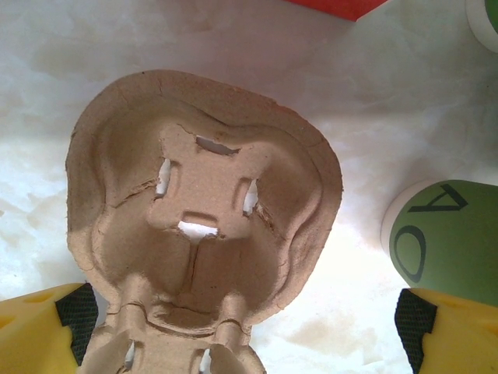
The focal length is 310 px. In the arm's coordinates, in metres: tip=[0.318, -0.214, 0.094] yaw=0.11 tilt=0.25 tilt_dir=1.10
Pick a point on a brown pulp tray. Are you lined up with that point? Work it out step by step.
Brown pulp tray: at (202, 202)
Going straight down, the gripper lands at: (226, 217)
Error right in the image ≈ -0.013 m
Error up in the image ≈ 0.009 m
Image right, in the arm's axes = (cos(yaw), sin(yaw)) = (cos(0.11), sin(0.11)) = (0.994, 0.110)
Image up, in the arm's axes = (-sin(yaw), cos(yaw)) = (-0.110, 0.994)
Move = error right × image right + error up × image up = -0.013 × (0.994, 0.110) + 0.009 × (-0.110, 0.994) = (-0.014, 0.008) m
Goal = tip + move = (0.318, -0.214) + (-0.014, 0.008) = (0.304, -0.206) m
Distance to move = √((-0.014)² + 0.008²) = 0.016 m
Lined up (within 0.02 m)? 0.016 < 0.02, so yes
